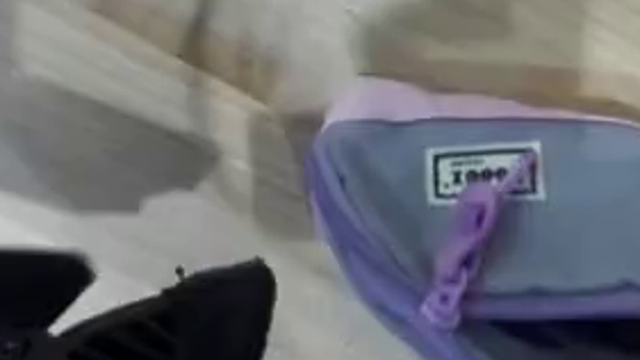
Is it point (329,206) or point (28,10) that's closer to the camera? Point (329,206).
the depth at point (317,304)? 13.8 inches.
Camera-to-point (472,19) range? 12.4 inches.
